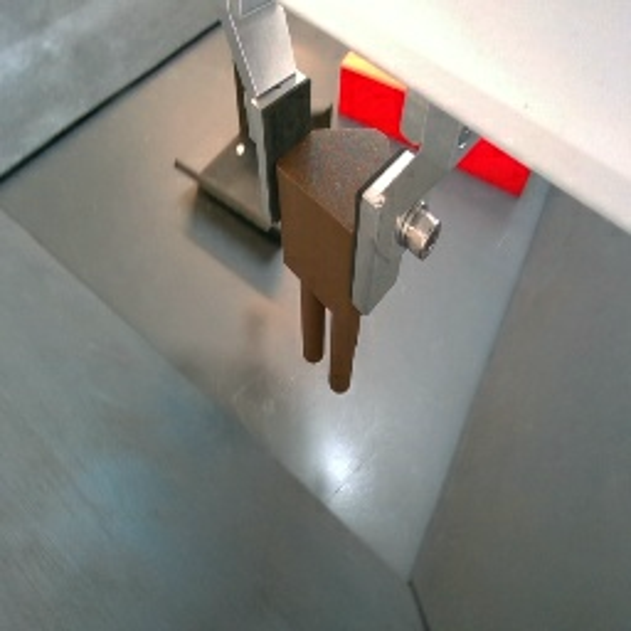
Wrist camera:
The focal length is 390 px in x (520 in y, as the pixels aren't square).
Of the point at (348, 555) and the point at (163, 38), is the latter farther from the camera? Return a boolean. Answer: True
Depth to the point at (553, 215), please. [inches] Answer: 15.4
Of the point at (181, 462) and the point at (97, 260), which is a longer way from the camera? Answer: point at (97, 260)
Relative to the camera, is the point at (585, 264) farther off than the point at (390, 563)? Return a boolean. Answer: True
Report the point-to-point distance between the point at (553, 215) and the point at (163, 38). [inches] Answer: 20.3
